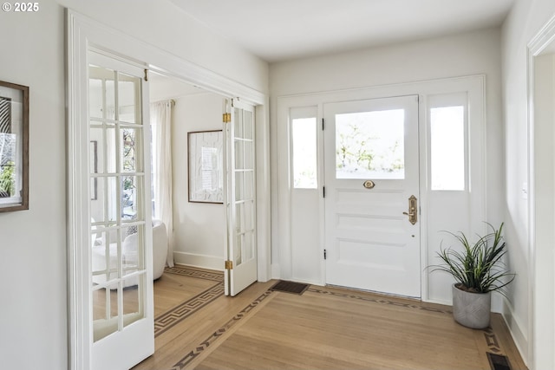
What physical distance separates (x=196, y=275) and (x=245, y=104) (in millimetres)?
2312

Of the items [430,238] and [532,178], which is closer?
[532,178]

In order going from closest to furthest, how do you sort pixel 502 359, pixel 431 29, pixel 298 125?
pixel 502 359, pixel 431 29, pixel 298 125

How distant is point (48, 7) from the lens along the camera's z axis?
174 centimetres

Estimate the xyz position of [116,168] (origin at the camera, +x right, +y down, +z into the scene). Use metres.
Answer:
(-1.08, -0.11, 2.20)

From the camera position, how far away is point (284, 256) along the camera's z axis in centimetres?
407

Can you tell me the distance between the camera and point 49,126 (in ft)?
5.77

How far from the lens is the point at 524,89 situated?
2305 millimetres

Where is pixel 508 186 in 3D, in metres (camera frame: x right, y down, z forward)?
(2.02, 0.02, 2.85)

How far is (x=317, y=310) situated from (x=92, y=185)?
228cm

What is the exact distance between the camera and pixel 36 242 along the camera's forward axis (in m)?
1.71

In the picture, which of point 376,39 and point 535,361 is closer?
point 535,361

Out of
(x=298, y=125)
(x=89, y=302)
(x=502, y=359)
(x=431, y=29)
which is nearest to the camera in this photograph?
(x=89, y=302)

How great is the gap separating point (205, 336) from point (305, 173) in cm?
209

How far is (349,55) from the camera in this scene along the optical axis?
11.9ft

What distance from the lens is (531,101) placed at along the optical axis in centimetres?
213

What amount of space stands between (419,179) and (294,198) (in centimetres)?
143

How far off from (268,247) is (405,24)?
280cm

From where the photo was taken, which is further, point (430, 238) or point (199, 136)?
point (199, 136)

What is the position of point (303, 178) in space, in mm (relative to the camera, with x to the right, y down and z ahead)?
(310, -84, 3963)

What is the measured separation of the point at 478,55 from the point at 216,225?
11.9 ft

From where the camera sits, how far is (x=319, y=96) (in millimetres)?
3787

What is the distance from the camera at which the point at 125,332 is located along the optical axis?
2.23m
